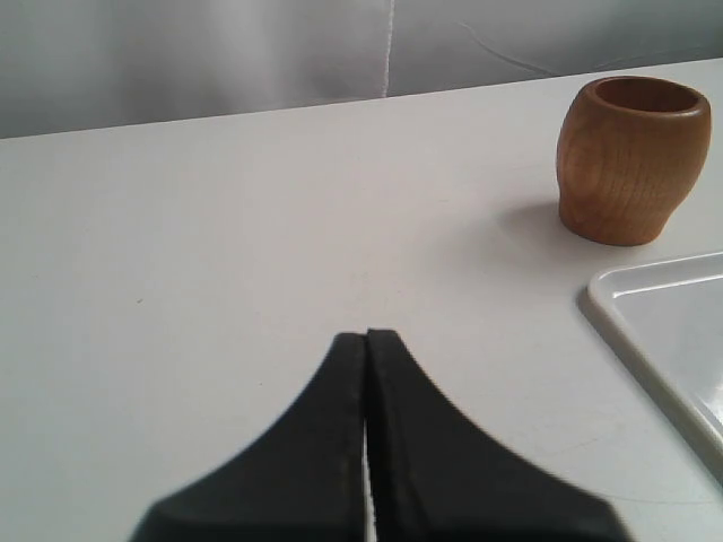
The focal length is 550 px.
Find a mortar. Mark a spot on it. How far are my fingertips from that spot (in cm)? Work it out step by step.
Where the fingertips would meet: pixel (367, 394), depth ≈ 12.0 cm
Mortar: pixel (632, 158), depth ≈ 35.3 cm
Ahead = object depth − fingertip depth = 35.3 − 12.0 = 23.3 cm
Right of the fingertips ≈ 17.0 cm
Down from the fingertips ≈ -8.7 cm
Straight-line distance = √(ahead² + right² + down²) = √(23.3² + 17.0² + (-8.7)²) = 30.1 cm
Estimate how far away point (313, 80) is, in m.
0.67
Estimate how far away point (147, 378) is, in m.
0.36
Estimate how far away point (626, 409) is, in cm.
30.0
